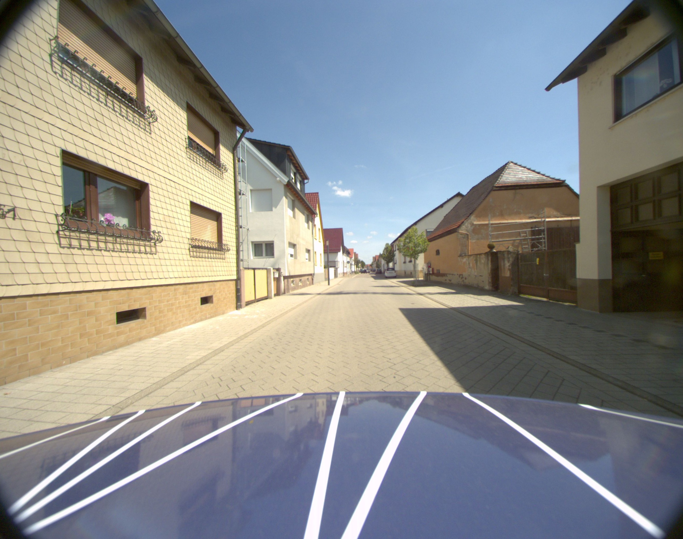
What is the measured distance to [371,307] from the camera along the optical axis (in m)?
9.67

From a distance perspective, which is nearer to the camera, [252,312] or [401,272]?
[252,312]

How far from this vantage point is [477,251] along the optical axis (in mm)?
17028

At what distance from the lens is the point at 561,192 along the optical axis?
1627 centimetres

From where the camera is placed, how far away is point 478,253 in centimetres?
1707

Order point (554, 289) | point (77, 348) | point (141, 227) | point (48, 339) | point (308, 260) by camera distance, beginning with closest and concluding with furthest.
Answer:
point (48, 339) → point (77, 348) → point (141, 227) → point (554, 289) → point (308, 260)

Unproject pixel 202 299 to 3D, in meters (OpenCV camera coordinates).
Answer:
(-4.30, 0.82, 7.34)

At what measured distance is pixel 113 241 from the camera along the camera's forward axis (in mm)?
4768

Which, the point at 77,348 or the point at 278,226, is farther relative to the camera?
the point at 278,226

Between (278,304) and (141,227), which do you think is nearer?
(141,227)

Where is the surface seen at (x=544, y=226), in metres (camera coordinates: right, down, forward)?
(13.84, -3.15, 16.49)

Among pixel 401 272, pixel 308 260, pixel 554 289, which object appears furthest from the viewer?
pixel 401 272

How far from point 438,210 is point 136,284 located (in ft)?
105

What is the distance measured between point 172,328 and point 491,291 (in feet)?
46.8

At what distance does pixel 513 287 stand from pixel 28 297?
14687 millimetres

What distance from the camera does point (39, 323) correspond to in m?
3.63

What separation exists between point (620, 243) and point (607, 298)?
1597 mm

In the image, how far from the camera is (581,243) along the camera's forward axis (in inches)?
288

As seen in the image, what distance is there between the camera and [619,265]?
681 centimetres

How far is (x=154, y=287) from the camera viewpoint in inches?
221

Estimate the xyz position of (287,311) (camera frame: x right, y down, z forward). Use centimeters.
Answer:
(-225, 161, 979)

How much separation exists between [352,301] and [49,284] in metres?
9.35

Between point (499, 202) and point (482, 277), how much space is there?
656 centimetres
